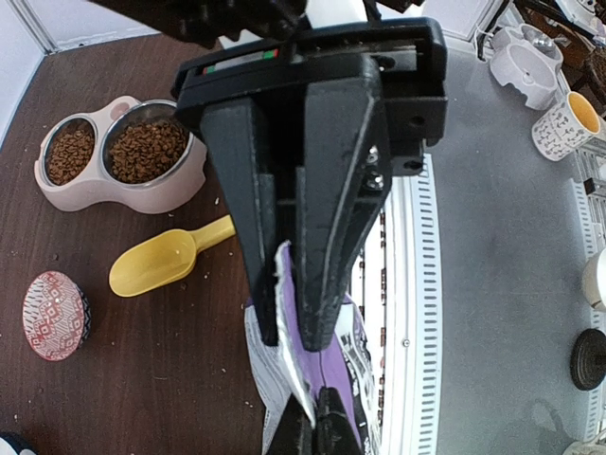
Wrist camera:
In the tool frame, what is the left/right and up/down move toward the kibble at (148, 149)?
219mm left; 39mm up.

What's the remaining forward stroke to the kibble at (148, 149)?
~320mm.

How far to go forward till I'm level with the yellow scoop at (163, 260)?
~248mm.

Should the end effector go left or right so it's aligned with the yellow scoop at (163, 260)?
Left.

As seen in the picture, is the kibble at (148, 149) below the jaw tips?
No.

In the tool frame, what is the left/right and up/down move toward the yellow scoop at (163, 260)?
183mm left; 85mm down.

